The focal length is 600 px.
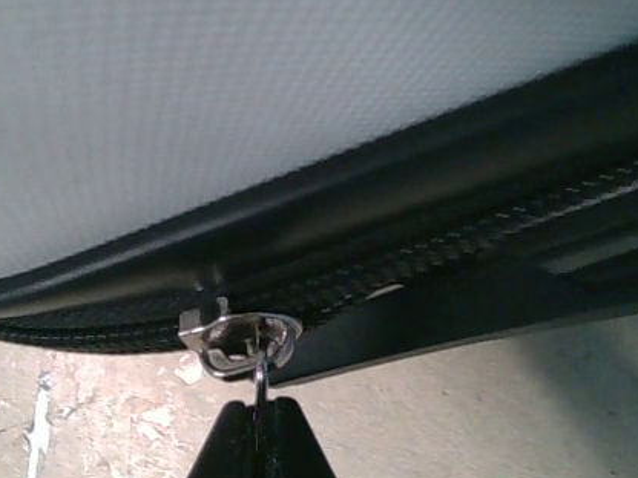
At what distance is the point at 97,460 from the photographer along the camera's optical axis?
0.617 ft

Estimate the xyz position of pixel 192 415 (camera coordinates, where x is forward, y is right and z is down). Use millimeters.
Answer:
(184, -39, 55)

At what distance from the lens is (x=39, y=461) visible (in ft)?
0.63

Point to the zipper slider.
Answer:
(243, 339)

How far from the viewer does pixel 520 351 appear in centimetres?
16.7

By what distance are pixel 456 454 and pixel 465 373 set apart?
2.1 centimetres

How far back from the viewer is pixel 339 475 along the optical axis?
0.561 feet

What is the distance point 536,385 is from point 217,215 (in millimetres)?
123

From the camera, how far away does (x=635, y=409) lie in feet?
0.52

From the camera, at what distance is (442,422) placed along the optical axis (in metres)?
0.17

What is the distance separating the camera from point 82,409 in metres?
0.19

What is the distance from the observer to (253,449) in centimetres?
7.7

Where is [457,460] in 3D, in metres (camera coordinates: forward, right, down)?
(0.165, 0.036, 0.059)

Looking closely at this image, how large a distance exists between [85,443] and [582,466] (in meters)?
0.15
